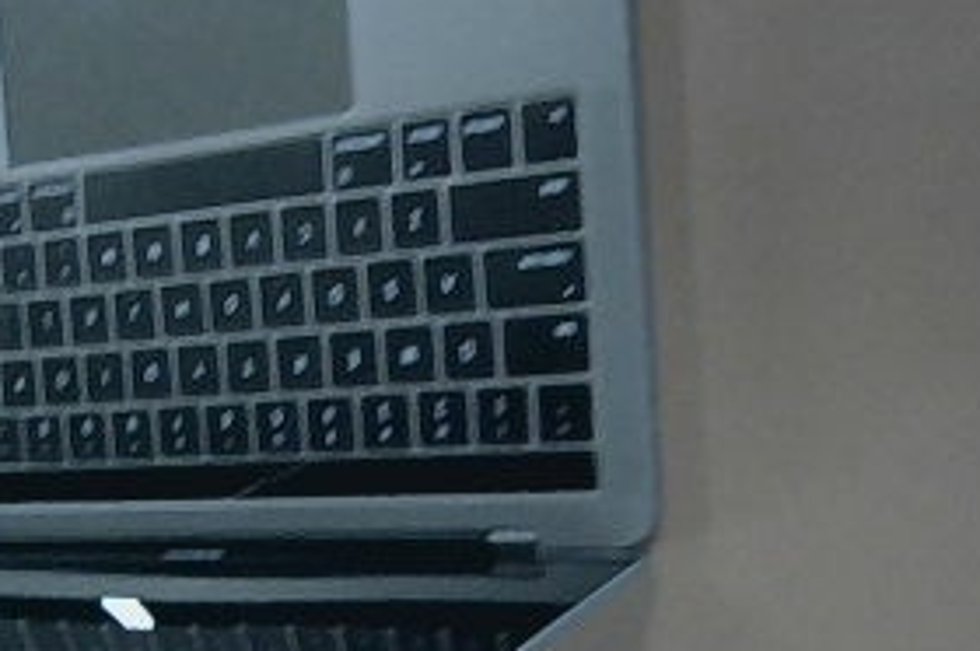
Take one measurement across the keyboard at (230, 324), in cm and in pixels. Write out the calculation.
Actual span ≈ 9.9 cm
Opposite edges: (219, 157), (242, 492)
Span in the image = √((242 − 219)² + (492 − 157)²) = 336 px
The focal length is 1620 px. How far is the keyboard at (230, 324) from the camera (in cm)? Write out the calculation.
Distance = focal length × actual span ÷ span in the image = 1620 × 9.9 ÷ 336 = 47.7 cm
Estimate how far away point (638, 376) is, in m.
0.416
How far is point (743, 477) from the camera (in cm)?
41.4
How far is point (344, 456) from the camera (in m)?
0.466
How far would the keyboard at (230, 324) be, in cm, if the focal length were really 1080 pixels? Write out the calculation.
Distance = focal length × actual span ÷ span in the image = 1080 × 9.9 ÷ 336 = 31.8 cm
